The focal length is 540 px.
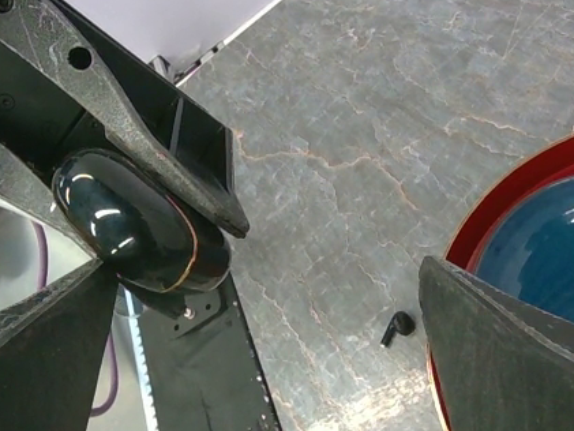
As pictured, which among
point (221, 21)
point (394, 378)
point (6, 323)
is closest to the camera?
point (6, 323)

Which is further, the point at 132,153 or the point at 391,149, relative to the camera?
the point at 391,149

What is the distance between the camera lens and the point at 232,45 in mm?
666

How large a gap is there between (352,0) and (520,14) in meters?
0.19

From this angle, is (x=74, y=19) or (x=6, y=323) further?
(x=74, y=19)

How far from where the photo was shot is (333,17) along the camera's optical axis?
592 mm

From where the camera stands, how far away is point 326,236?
0.48m

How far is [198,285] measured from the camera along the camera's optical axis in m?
0.15

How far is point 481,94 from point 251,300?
0.28m

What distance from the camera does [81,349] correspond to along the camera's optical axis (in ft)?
0.40

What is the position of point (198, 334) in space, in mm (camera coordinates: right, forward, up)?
(-84, 509, -113)

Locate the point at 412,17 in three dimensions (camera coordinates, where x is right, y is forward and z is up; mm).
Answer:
(126, 533, 200)

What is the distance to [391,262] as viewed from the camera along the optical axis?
442mm

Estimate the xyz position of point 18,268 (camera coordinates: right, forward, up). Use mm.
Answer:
(-362, 709, -71)

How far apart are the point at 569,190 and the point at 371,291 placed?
16.6cm

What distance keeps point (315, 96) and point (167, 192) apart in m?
0.43

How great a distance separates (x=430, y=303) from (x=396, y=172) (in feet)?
1.12

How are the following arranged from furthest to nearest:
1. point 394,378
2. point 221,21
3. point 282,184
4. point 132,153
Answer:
1. point 221,21
2. point 282,184
3. point 394,378
4. point 132,153

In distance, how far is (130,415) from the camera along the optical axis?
51.6cm

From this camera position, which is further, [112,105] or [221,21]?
[221,21]

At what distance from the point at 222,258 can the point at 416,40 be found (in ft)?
1.43

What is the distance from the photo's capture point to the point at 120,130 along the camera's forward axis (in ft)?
0.54

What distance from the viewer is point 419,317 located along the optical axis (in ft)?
1.35
